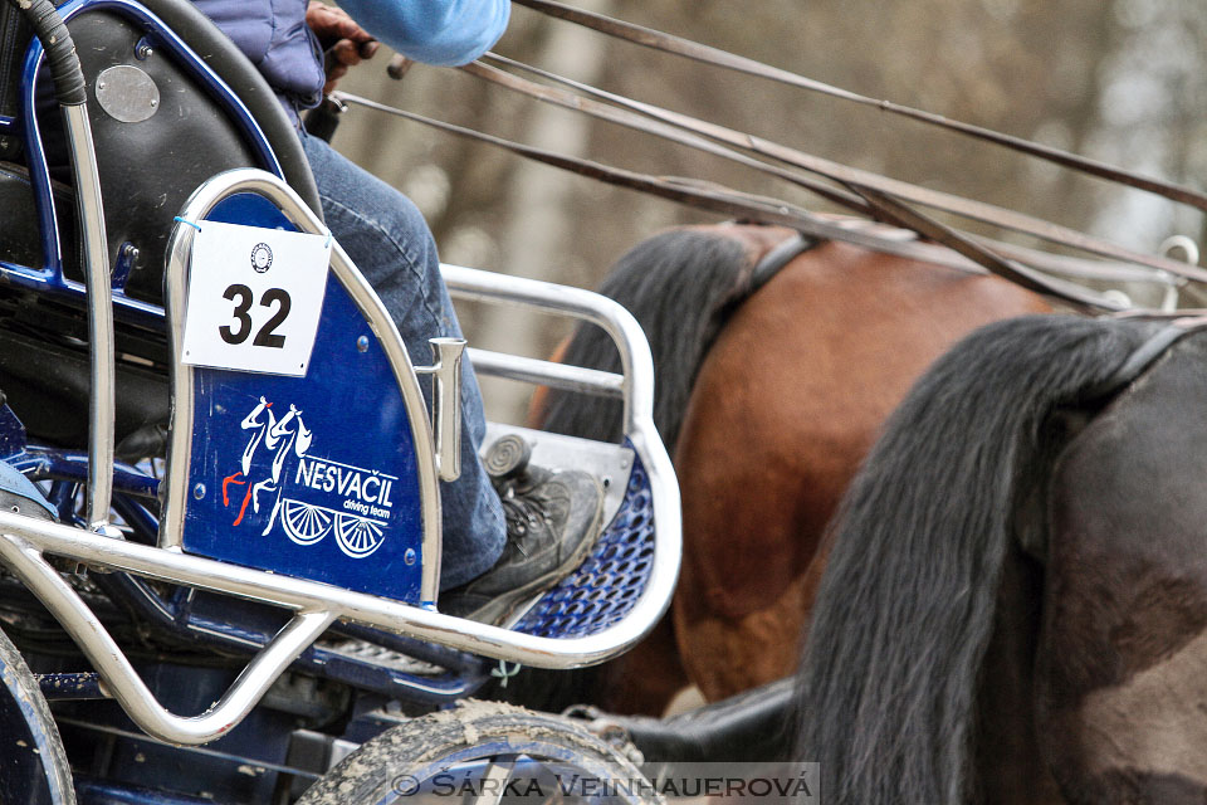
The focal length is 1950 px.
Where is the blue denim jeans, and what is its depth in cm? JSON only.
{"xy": [418, 321], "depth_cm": 258.2}
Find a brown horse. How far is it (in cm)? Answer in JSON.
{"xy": [765, 424], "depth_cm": 374.1}
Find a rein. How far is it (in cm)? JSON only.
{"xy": [778, 210], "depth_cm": 388.9}
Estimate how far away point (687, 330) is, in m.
3.83
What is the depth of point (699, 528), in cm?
379.8
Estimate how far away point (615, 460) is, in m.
2.94
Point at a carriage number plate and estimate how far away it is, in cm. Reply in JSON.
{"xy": [254, 298], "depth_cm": 227.9}
